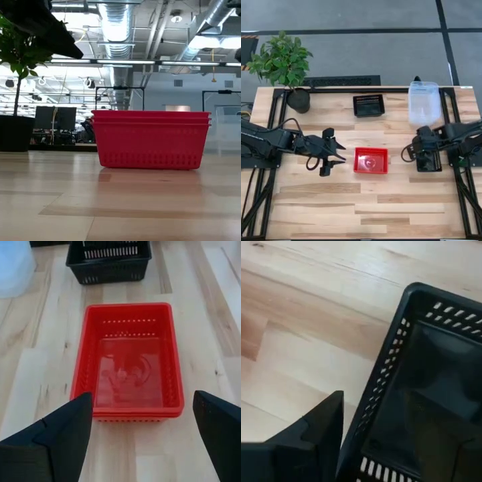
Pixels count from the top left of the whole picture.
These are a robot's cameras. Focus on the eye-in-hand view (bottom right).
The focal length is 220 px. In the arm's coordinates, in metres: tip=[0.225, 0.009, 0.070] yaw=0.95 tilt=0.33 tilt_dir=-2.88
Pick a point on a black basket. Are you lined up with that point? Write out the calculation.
Black basket: at (458, 368)
Where the gripper would land: (380, 386)
Error right in the picture: about 0.054 m
Error up in the picture: about 0.005 m
Picture right, in the arm's axes = (cos(yaw), sin(yaw)) = (cos(0.95), sin(0.95)) = (0.582, 0.813)
Picture up, in the arm's axes = (-sin(yaw), cos(yaw)) = (-0.813, 0.582)
Move = error right * picture right + error up * picture up = 0.054 * (0.582, 0.813) + 0.005 * (-0.813, 0.582) = (0.027, 0.047) m
New position = tip + move = (0.225, 0.009) + (0.027, 0.047) = (0.252, 0.056) m
Distance to move = sqrt(0.027^2 + 0.047^2) = 0.054 m
Lined up (within 0.02 m)? 0.054 >= 0.02, so no
